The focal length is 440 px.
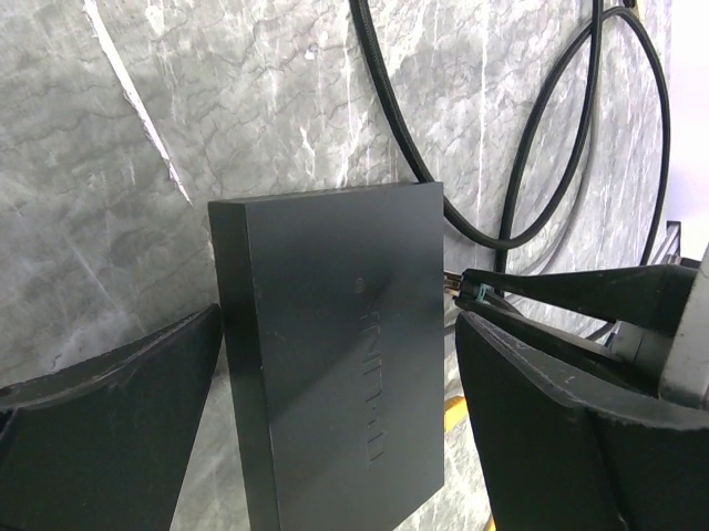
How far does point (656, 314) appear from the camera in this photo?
0.135 meters

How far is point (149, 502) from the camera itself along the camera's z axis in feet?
0.331

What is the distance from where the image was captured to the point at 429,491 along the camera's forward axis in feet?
0.725

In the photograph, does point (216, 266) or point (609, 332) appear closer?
point (216, 266)

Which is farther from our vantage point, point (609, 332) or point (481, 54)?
point (609, 332)

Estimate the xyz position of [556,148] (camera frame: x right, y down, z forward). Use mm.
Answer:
(153, -90, 323)

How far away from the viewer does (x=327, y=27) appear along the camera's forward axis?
0.554 ft

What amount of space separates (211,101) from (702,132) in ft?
2.170

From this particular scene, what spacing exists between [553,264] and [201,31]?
30.6 cm

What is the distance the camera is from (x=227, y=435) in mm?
163

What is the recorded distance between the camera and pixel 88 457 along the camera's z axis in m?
0.078

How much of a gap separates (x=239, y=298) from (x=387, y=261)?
61 millimetres

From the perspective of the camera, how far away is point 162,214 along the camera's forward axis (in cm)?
13.6

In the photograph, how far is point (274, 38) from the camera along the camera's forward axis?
0.154m

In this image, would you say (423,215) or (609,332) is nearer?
(423,215)

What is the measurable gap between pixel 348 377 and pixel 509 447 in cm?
7.9

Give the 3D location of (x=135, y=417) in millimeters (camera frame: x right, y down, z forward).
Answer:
(-48, 33, 94)
